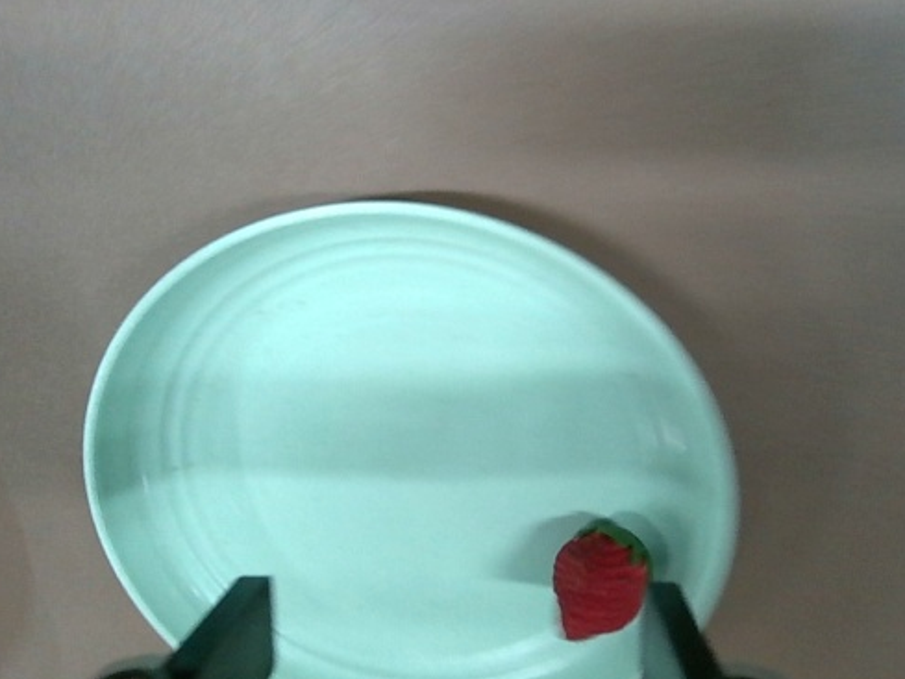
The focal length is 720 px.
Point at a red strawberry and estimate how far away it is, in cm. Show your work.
Location: (602, 565)
Opposite edges: (589, 525), (615, 630)
Size in pixels = √((615 - 589)² + (630 - 525)²) = 108 px
Actual size ≈ 3.3 cm
Distance = focal length · actual size / size in pixels = 720 · 3.3 / 108 = 22.0 cm
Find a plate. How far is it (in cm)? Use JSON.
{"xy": [372, 406], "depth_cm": 22.1}
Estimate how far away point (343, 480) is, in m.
0.233
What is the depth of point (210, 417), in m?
0.224
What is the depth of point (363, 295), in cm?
20.6
